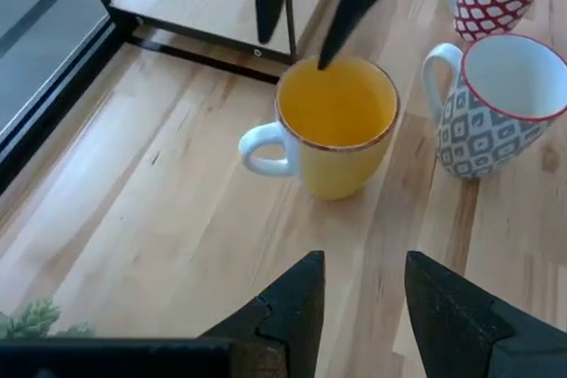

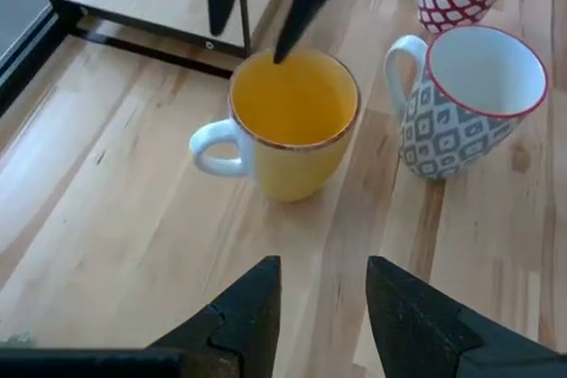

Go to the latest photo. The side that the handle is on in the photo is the right.
